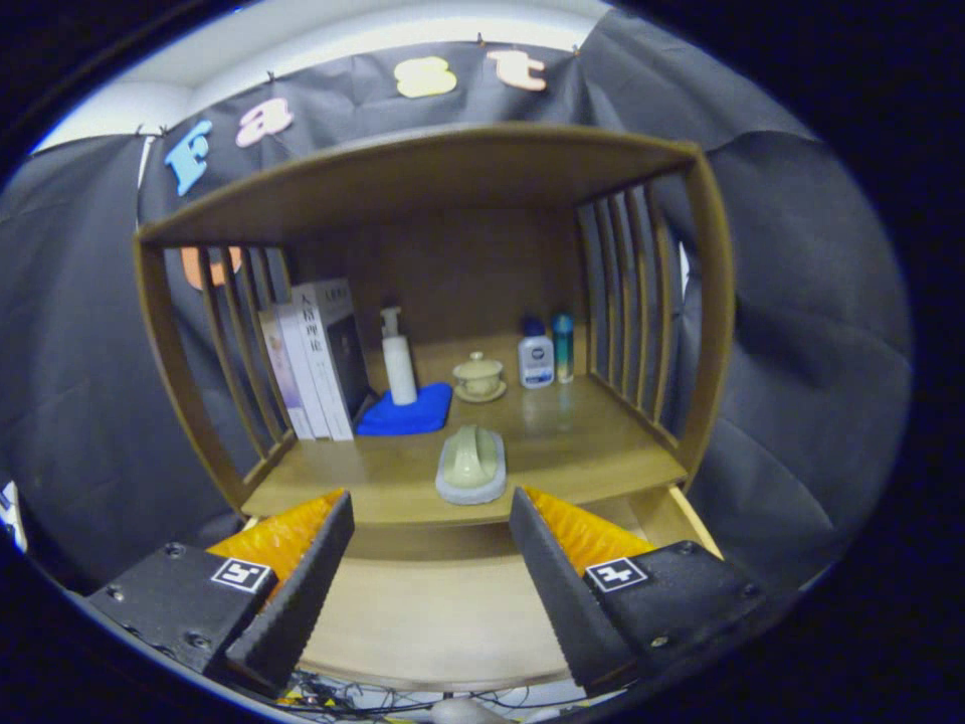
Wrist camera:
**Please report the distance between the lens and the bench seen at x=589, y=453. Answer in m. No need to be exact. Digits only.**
0.35

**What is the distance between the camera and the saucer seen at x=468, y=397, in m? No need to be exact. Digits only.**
0.55

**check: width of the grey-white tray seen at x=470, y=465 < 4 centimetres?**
Nope.

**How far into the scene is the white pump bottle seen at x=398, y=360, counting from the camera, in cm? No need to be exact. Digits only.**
55

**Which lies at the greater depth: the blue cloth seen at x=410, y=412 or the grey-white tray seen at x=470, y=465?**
blue cloth

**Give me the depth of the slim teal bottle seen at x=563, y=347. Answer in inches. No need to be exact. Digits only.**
22

